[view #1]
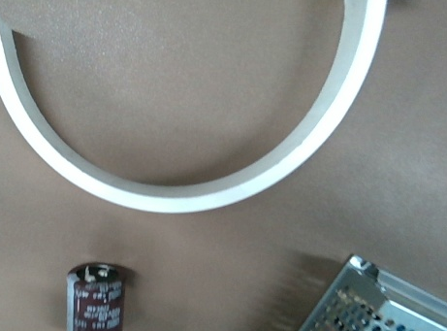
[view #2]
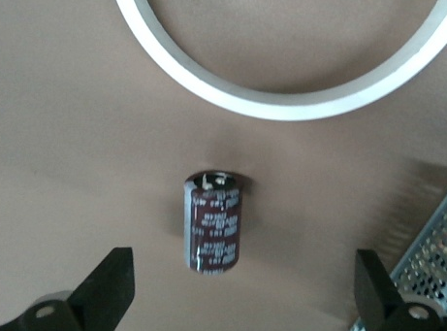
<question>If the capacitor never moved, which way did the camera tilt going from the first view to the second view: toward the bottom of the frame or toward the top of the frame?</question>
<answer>toward the bottom of the frame</answer>
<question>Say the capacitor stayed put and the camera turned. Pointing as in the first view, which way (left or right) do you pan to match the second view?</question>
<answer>left</answer>
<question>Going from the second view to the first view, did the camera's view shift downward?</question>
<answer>no</answer>
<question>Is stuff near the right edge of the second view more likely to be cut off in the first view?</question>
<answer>no</answer>
